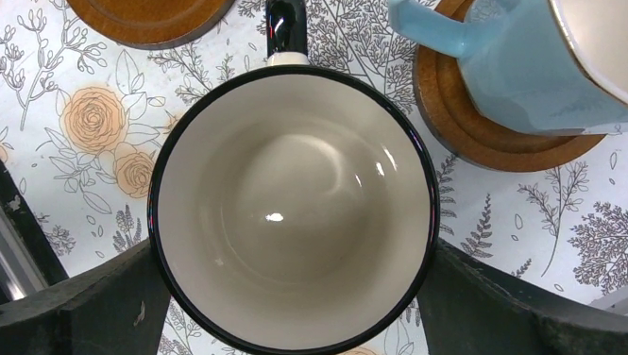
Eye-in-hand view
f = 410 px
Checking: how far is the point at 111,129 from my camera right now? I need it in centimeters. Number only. 23.6
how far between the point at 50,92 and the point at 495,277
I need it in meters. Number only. 0.254
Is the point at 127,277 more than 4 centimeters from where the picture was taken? yes
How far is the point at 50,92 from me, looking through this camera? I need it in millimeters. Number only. 236
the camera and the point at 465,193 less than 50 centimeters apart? yes
